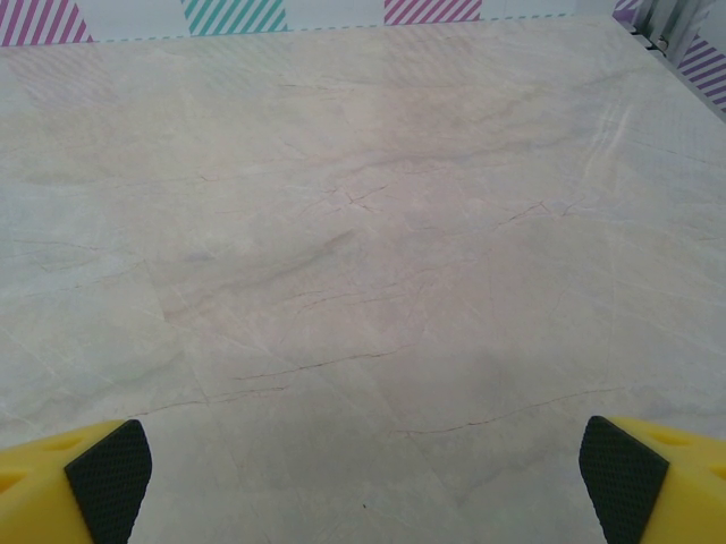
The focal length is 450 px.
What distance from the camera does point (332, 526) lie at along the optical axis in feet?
0.466

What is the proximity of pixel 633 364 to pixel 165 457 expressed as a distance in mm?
182

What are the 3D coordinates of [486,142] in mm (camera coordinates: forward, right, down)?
(271, 78, -80)

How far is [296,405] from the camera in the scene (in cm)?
16.8

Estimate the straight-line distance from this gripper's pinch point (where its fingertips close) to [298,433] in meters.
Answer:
0.076

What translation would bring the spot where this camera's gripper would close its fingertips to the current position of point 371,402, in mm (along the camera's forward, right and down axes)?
(76, 4, 14)

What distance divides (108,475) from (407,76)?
31.4 cm

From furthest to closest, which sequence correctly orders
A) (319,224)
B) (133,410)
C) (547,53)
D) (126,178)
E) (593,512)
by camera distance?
(547,53) > (126,178) > (319,224) > (133,410) > (593,512)

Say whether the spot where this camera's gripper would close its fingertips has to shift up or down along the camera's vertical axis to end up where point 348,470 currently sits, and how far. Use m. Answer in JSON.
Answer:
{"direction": "down", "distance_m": 0.033}

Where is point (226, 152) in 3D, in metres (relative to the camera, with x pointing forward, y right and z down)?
(0.269, -0.080, -0.074)

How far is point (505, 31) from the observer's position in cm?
37.0

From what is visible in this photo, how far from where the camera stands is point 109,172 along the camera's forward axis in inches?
10.22

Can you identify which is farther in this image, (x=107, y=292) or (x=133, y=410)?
(x=107, y=292)

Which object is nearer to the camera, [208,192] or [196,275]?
[196,275]

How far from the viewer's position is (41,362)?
18.2 centimetres

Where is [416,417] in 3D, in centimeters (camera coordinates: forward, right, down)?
(16.5, 2.2, 5.3)

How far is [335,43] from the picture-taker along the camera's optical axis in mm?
360

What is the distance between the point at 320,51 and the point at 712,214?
0.286 meters

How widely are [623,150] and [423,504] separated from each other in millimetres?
236

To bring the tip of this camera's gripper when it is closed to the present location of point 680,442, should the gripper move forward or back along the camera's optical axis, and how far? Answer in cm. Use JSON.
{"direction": "back", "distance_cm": 1.7}

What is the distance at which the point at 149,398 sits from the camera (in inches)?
6.75

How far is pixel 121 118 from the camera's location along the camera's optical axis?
0.974 ft

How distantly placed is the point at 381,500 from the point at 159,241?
16.1 cm

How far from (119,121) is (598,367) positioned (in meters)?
0.312

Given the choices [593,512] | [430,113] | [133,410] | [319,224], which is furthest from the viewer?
[430,113]

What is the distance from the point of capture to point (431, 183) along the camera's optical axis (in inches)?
9.77
